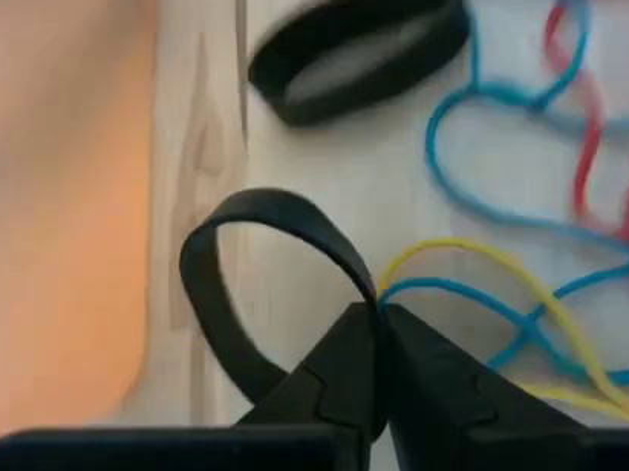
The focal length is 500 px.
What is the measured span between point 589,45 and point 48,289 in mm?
159

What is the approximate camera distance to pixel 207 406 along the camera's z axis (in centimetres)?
12.6

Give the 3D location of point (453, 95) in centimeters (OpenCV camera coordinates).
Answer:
(3.5, -3.5, 12.2)

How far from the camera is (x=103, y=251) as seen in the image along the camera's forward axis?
0.468ft

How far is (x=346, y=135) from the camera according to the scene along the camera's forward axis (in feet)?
0.423

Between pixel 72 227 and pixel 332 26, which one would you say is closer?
pixel 332 26

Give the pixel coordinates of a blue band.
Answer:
[443, 286]

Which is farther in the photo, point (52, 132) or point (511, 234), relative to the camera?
point (52, 132)

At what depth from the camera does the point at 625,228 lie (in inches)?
4.18

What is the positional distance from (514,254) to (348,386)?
0.205 feet

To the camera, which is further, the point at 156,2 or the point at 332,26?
the point at 156,2

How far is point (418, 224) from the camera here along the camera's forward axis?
12.0 centimetres

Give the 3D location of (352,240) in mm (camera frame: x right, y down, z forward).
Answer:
(10, 1, 123)

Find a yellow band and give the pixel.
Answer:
[438, 246]

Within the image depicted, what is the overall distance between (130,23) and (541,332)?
0.479ft

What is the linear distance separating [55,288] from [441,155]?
0.114 meters

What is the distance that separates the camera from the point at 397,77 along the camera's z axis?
0.119 metres

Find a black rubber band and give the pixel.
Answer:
(239, 250)

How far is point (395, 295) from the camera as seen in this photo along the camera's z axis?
0.118 metres

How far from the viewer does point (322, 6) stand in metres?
0.119
